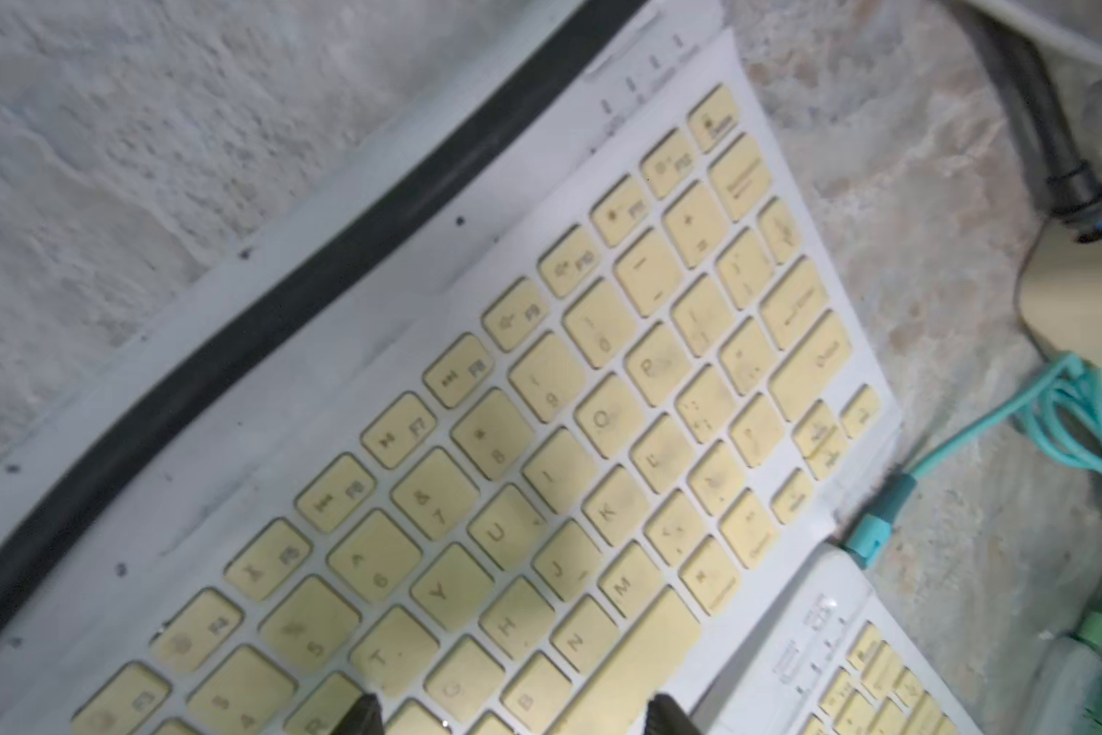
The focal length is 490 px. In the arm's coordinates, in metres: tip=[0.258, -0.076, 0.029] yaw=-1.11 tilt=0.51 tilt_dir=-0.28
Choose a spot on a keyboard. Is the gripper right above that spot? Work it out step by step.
Keyboard: at (535, 526)
Going straight down, the gripper lands at: (481, 652)
Gap right in the image ≈ 0.013 m
Gap up in the image ≈ 0.027 m
Image right, in the arm's axes = (cos(yaw), sin(yaw)) = (cos(-1.11), sin(-1.11)) = (0.445, -0.896)
Image up, in the arm's axes = (-sin(yaw), cos(yaw)) = (0.896, 0.445)
Move = gap right * image right + gap up * image up = 0.013 * (0.445, -0.896) + 0.027 * (0.896, 0.445) = (0.030, 0.000) m
Target = tip + move = (0.258, -0.076) + (0.030, 0.000) = (0.288, -0.076) m
Distance to move = sqrt(0.030^2 + 0.000^2) = 0.030 m
Lined up (within 0.02 m)? 0.030 >= 0.02, so no
